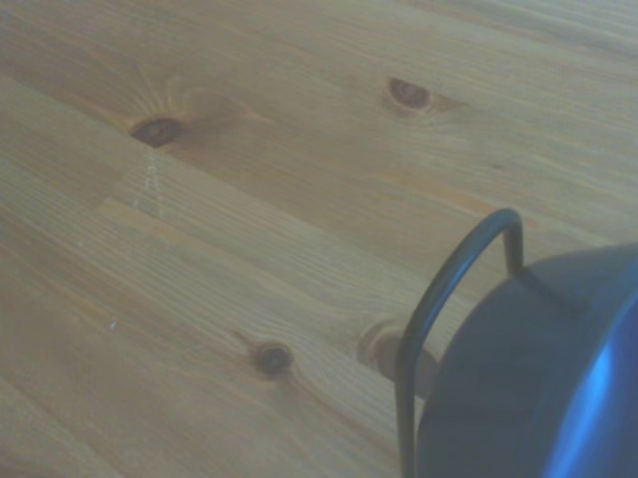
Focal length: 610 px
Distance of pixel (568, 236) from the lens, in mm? Approximately 265 millimeters.
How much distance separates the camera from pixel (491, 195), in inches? Close to 11.1 inches.
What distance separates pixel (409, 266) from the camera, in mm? The camera is 276 millimeters from pixel (409, 266).
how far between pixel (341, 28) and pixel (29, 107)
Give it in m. roughly 0.194 meters
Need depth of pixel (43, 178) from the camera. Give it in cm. Roughly 34.8 centimeters from the viewpoint.
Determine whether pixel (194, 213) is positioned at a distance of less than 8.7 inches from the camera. no
